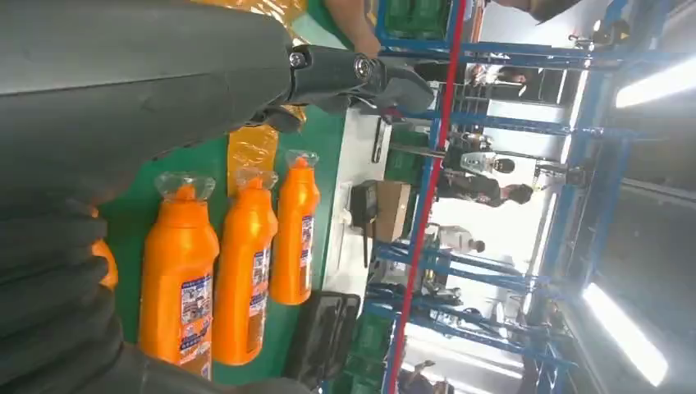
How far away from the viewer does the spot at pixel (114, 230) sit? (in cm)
34.3 centimetres.
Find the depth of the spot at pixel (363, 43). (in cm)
75.8 centimetres.
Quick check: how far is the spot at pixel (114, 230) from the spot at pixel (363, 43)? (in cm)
61.3 centimetres.
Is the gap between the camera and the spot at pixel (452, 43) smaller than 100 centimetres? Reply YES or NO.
NO.
